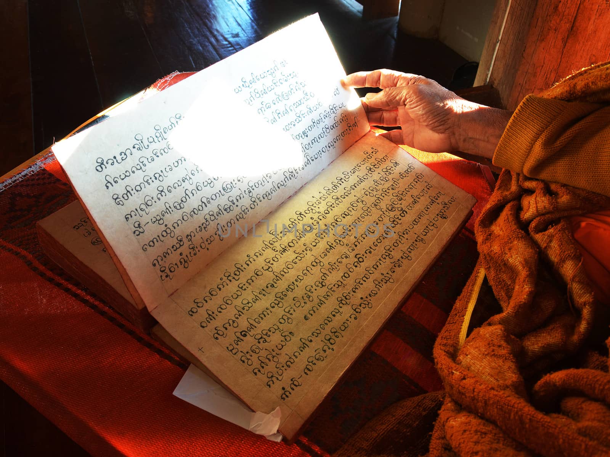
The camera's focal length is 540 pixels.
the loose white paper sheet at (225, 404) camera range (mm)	549
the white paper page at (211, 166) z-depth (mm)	608
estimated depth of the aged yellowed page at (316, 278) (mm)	616
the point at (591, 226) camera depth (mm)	620
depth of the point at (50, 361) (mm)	599
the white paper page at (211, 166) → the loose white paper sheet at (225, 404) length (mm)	257
